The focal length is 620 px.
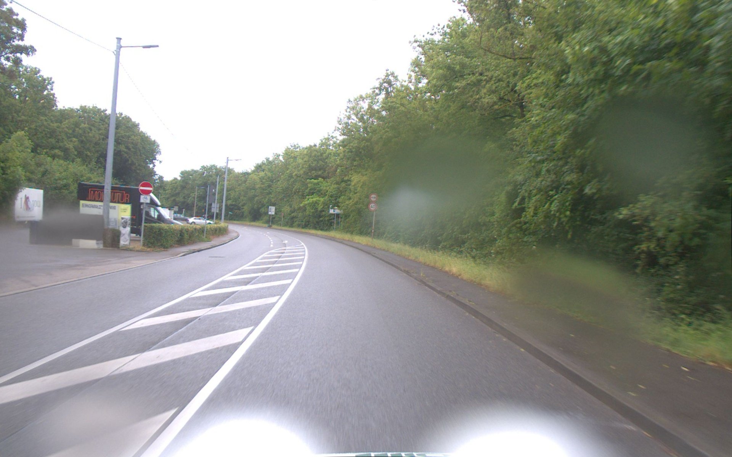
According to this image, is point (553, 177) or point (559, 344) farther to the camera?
point (553, 177)

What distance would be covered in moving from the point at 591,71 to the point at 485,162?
14.8m

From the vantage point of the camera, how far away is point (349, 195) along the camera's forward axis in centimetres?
6574

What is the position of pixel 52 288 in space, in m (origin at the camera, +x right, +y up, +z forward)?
(-7.15, -1.37, 13.75)

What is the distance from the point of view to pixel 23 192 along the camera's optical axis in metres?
42.4

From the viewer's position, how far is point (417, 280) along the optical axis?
715 inches

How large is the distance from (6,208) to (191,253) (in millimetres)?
18850

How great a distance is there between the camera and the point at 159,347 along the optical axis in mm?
7669

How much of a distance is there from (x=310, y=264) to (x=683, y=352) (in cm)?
1831

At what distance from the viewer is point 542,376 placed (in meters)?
6.48

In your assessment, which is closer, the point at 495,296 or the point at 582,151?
the point at 582,151

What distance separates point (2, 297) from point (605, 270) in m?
12.2

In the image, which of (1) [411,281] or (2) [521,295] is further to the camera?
(1) [411,281]

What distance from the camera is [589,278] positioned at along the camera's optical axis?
1413cm

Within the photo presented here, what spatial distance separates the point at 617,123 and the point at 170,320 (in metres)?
7.79

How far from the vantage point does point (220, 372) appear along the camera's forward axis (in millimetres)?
6440

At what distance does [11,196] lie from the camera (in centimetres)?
4024

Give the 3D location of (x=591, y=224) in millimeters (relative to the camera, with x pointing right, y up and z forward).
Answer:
(4743, 3, 13322)

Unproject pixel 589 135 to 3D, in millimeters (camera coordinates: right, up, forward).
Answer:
(3846, 1509, 10858)

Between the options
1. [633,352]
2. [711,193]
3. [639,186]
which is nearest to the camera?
[633,352]

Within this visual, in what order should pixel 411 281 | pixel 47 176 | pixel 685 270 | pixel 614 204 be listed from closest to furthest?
pixel 685 270 < pixel 614 204 < pixel 411 281 < pixel 47 176

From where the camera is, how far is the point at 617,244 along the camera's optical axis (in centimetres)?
1236

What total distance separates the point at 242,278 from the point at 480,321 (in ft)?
29.8
